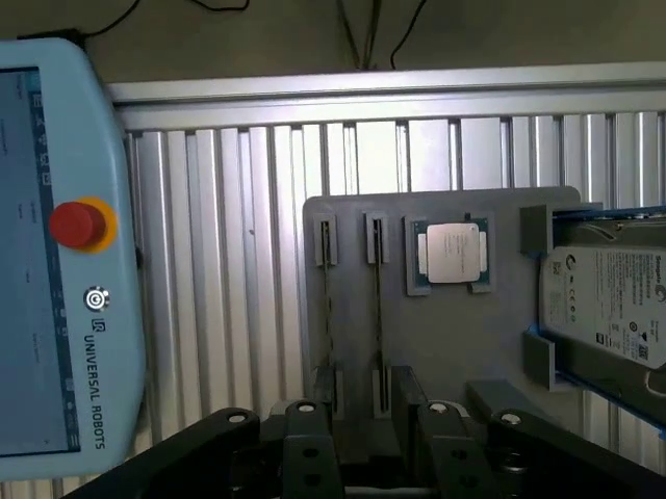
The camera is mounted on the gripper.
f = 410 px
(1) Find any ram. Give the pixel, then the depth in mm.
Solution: (376, 311), 306 mm
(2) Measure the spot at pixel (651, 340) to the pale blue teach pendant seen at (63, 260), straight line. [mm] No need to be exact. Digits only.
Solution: 344
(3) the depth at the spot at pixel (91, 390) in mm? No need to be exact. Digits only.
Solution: 275
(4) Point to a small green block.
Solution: Not in this picture
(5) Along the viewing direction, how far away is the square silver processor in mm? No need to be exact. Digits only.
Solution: 291
